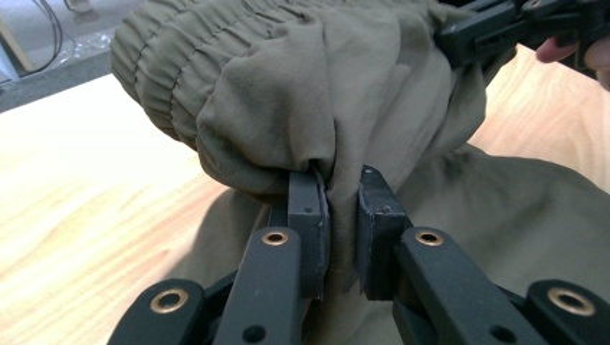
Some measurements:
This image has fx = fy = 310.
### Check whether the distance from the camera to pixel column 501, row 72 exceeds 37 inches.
No

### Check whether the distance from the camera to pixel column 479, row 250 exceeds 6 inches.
Yes

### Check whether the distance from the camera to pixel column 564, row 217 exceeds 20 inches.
No

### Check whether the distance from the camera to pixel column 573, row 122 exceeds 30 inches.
No

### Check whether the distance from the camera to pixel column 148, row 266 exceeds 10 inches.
No

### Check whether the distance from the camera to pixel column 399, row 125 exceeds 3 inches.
Yes

